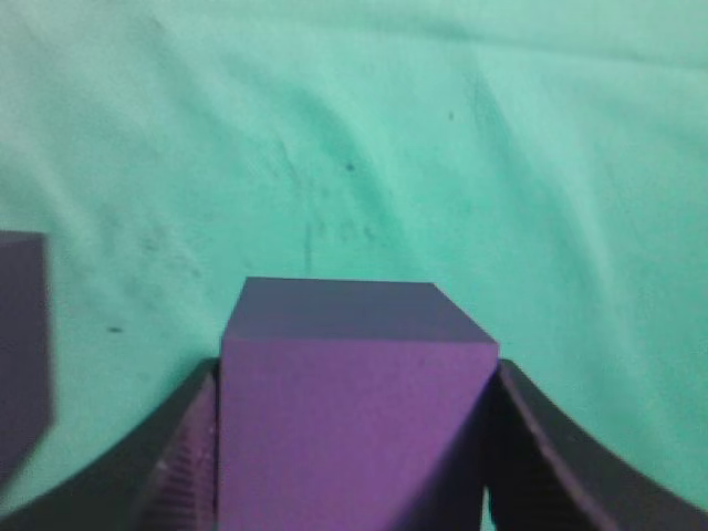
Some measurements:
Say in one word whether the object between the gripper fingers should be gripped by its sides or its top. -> Sides
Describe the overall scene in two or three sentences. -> A purple block sits between dark gripper fingers at the bottom of the view. Behind it is a wrinkled green cloth with a few small dark spots. Part of another dark, purplish block shows at the left edge.
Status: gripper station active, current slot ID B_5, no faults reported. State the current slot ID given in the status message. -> The current slot ID is B_5.
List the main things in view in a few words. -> Purple block, dark block edge, gripper fingers, green cloth
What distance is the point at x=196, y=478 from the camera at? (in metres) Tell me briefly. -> Depth: 0.095 meters.
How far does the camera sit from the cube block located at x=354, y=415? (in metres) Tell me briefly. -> Roughly 0.105 meters from the viewpoint.
